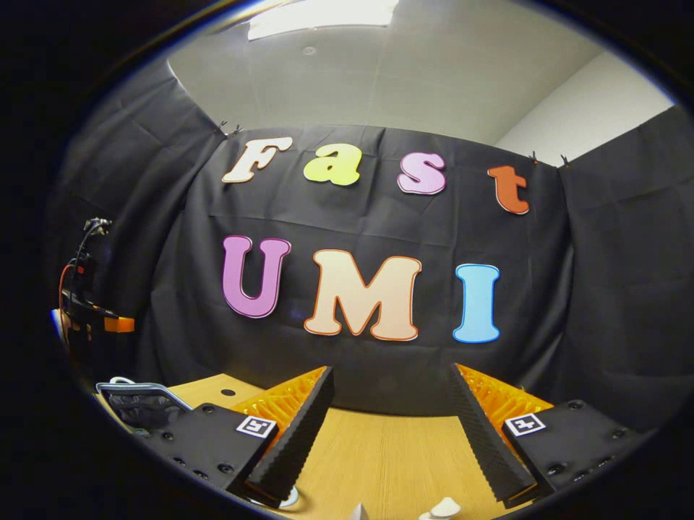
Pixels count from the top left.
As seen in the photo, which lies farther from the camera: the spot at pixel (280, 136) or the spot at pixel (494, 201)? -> spot at pixel (280, 136)
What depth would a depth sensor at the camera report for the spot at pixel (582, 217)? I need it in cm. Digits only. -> 61.3
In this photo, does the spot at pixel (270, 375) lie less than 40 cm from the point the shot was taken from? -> no
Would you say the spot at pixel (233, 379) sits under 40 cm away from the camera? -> no
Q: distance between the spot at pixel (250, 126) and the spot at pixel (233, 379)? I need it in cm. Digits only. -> 307.5
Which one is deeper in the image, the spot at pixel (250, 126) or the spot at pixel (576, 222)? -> spot at pixel (250, 126)
